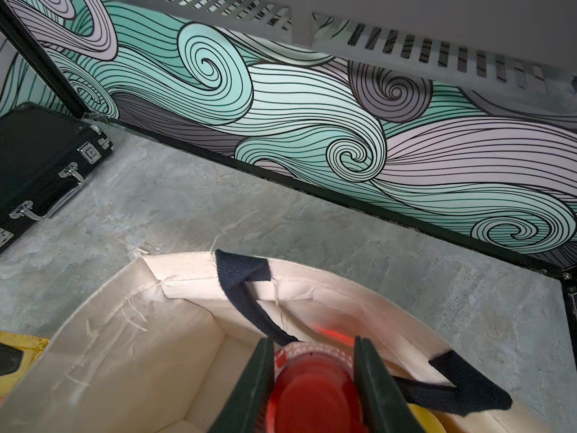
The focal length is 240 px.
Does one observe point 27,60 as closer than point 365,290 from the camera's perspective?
No

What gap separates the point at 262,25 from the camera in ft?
0.650

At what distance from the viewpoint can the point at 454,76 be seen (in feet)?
0.563

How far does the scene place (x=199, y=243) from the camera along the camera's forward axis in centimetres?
47.9

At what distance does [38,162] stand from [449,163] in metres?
0.753

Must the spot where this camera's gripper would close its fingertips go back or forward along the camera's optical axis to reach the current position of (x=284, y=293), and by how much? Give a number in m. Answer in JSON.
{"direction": "forward", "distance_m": 0.124}

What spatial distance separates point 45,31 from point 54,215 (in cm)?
35.8

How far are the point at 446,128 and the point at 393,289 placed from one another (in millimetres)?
267

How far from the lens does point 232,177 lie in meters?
0.557

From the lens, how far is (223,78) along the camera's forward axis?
0.456 m

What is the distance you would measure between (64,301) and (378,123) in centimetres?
58.1

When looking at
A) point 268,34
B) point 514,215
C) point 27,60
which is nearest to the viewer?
point 268,34

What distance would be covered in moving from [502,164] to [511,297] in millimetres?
243

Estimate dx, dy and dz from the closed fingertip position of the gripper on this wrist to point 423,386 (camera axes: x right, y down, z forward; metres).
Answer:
(0.086, 0.063, 0.070)

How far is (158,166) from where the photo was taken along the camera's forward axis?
1.885 ft

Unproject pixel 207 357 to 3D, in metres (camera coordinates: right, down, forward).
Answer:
(-0.106, 0.174, 0.336)

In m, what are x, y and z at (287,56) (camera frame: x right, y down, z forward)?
(0.000, -0.231, 0.376)

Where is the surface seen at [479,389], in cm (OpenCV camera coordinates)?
(11.9, 10.1, 14.1)

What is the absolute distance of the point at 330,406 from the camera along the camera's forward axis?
64mm

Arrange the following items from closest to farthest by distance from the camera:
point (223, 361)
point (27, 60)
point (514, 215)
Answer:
point (223, 361) < point (514, 215) < point (27, 60)

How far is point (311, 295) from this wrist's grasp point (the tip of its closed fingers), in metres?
0.116

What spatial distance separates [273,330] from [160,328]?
0.350ft

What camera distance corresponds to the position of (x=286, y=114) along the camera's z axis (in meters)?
0.456

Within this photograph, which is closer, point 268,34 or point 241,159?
point 268,34

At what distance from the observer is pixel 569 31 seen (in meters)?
0.123

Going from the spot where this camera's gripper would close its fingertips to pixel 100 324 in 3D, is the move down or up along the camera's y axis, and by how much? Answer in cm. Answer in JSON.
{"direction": "down", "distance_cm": 2.2}

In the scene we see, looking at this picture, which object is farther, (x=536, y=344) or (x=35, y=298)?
(x=35, y=298)
